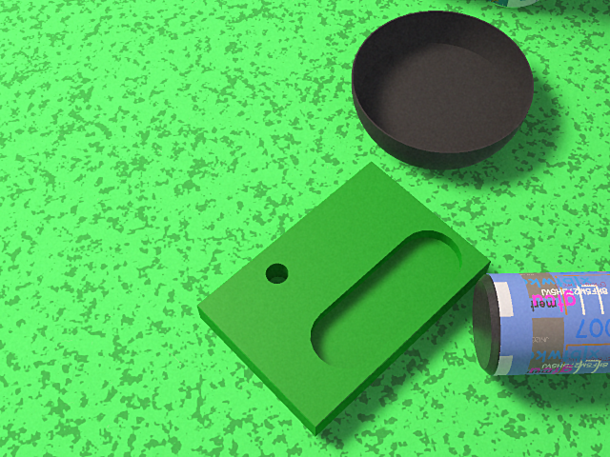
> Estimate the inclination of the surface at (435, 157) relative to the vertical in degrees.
4
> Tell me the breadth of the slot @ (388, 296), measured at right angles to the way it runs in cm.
4.5
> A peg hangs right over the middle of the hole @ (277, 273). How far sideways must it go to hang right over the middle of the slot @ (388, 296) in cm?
7.8
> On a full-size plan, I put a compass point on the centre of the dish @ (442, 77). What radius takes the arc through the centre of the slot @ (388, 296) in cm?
18.6
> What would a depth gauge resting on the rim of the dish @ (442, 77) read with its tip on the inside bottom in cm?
3.1
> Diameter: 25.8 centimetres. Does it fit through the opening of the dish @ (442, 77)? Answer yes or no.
no
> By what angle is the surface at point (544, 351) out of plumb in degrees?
35
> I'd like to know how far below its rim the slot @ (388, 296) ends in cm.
1.1
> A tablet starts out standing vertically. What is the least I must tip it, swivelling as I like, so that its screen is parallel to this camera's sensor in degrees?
61
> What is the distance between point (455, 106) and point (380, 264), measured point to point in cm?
16.3
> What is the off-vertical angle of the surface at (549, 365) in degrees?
13
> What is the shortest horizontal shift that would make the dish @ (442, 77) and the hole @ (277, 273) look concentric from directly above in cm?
20.5
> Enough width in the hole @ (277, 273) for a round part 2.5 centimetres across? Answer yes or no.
no
